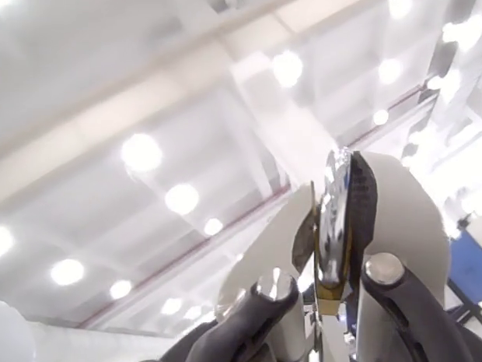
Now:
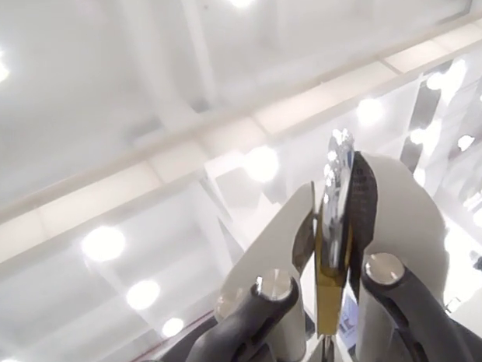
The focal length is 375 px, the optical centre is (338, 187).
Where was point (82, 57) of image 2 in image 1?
out of view
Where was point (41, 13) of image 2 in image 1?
out of view
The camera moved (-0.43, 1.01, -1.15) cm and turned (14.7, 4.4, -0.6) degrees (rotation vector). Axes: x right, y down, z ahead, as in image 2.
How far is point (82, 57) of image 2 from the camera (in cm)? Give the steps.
In image 1: out of view, so can't triangulate
Estimated depth: about 302.0 cm
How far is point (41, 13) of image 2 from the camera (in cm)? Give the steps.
In image 1: out of view, so can't triangulate
Estimated depth: about 265.1 cm
